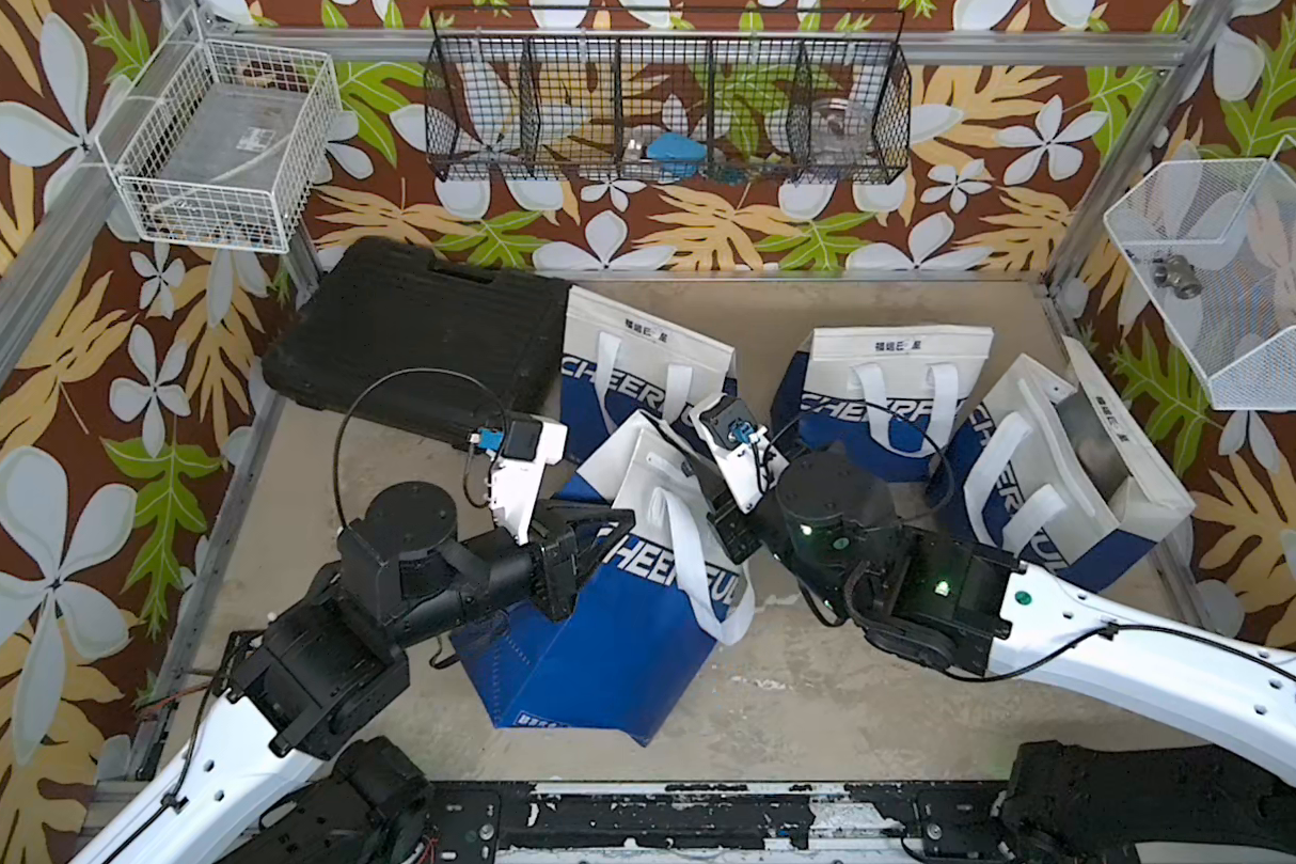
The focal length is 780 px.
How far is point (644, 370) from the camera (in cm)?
84.8
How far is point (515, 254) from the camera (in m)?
1.247
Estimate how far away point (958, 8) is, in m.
0.932
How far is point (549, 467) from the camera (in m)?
0.579
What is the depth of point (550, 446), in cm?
57.7
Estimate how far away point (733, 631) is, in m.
0.719
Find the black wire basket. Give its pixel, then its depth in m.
(623, 94), 0.992 m
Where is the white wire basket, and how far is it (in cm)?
(212, 139), 87.1 cm
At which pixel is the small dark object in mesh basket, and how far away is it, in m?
(1176, 272), 0.865 m
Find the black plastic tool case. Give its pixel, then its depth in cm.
(396, 339), 105.2 cm
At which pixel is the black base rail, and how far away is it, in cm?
(635, 828), 76.4 cm
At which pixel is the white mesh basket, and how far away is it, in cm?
(1275, 294), 83.5 cm
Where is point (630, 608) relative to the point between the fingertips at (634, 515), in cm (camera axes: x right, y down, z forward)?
-0.4, 8.2, 1.8
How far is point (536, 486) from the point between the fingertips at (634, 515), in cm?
10.4
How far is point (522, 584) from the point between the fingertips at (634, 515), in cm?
11.3
